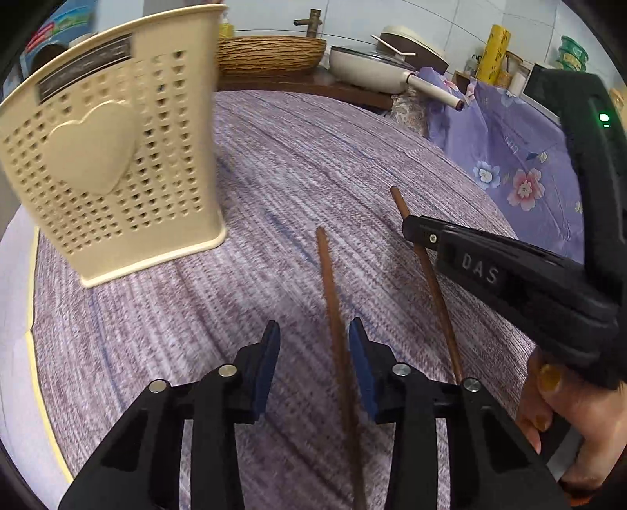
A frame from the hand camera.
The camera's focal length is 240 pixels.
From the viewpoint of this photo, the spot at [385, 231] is 0.200 meters away.
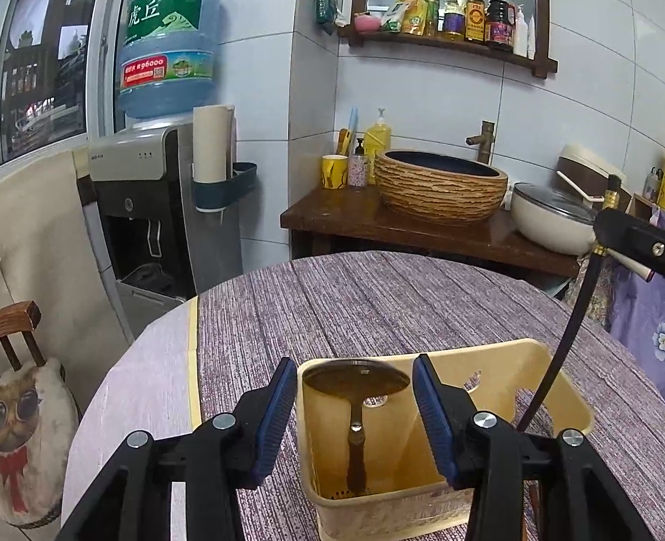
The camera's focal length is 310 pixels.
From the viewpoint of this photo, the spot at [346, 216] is 0.757 meters away.
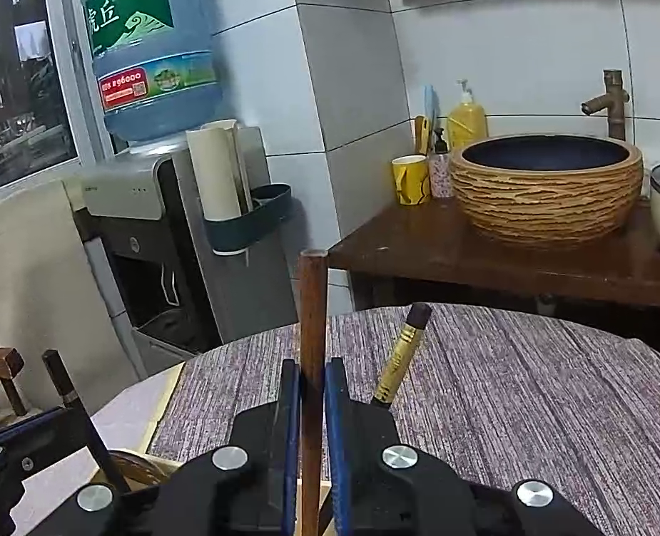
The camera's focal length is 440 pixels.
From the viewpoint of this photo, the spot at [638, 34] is 0.687 meters away.
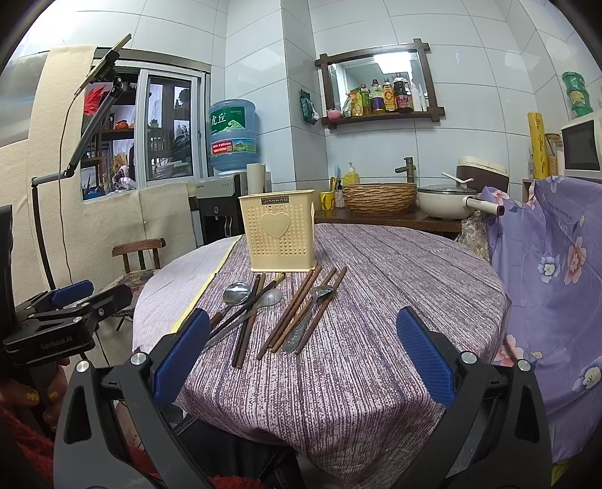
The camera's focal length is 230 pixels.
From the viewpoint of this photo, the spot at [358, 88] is 1.132 meters away.
